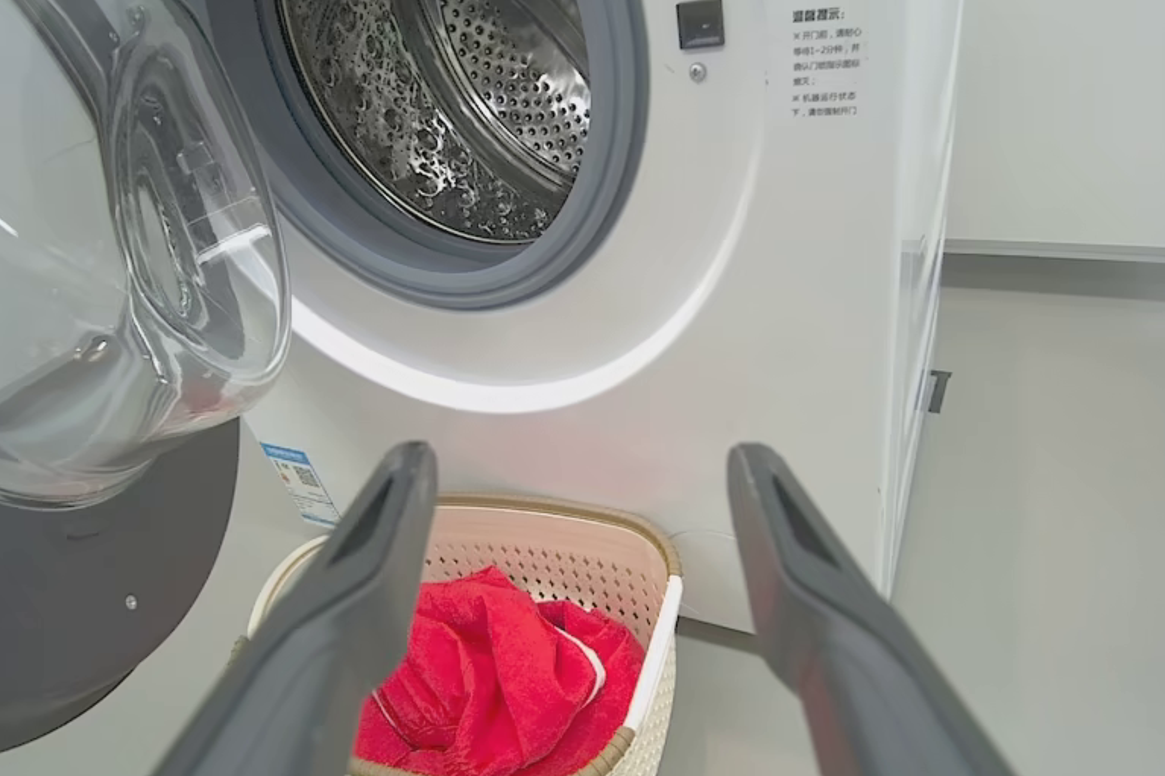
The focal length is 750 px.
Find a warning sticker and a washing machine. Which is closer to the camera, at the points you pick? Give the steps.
Warning sticker: pixel (827, 35), depth ≈ 34.9 cm
Washing machine: pixel (535, 312), depth ≈ 55.6 cm
Comparison: 34.9 < 55.6
Answer: warning sticker
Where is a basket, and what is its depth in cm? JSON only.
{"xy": [584, 555], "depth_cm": 63.8}
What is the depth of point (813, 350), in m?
0.452
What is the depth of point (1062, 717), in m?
0.570
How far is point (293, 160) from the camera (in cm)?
58.8
